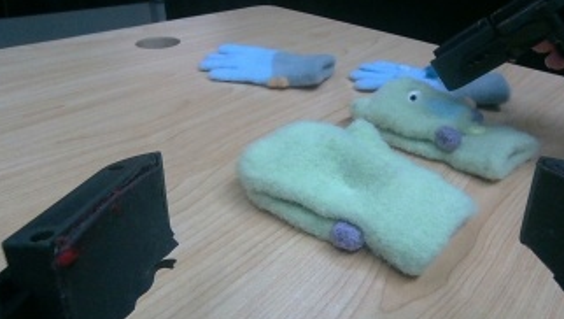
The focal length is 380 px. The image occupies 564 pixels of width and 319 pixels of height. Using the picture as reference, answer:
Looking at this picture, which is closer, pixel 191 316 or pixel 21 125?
pixel 191 316

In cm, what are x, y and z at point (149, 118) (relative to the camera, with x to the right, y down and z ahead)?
(-9.8, -3.1, 29.2)

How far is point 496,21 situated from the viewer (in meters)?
0.24

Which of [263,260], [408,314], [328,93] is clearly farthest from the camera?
[328,93]

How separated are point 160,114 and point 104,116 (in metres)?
0.04

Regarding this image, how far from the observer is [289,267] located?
16.9 centimetres

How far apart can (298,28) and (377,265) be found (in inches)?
16.50

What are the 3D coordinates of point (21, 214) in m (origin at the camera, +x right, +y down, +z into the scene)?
(-0.130, 0.028, 0.200)

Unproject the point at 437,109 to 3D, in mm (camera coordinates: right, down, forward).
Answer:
(104, -33, 246)

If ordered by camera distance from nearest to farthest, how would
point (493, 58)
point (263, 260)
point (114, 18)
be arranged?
point (263, 260) < point (493, 58) < point (114, 18)

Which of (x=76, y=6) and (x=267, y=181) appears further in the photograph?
(x=76, y=6)

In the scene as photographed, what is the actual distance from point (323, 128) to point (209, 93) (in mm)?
147

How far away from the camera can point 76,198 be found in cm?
7.2

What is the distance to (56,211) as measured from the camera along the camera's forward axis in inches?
2.68

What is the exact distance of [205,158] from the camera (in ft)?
0.80

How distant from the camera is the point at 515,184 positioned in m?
0.22

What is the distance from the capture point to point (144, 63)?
1.287 feet

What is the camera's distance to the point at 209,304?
15.4cm

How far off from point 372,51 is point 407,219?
0.31 m

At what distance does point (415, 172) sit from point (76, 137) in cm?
22.2

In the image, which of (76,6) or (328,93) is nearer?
(328,93)

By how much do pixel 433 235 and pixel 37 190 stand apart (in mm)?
207

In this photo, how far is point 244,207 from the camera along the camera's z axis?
203 millimetres
